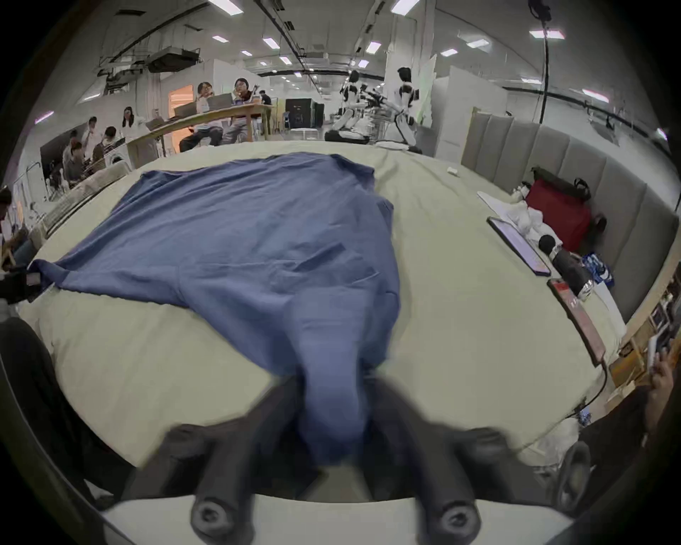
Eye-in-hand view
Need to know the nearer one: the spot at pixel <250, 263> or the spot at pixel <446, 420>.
spot at pixel <446, 420>
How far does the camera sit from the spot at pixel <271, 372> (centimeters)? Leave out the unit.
10.3
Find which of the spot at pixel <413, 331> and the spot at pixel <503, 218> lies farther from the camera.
spot at pixel <503, 218>
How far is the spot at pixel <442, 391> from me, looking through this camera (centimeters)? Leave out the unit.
10.9
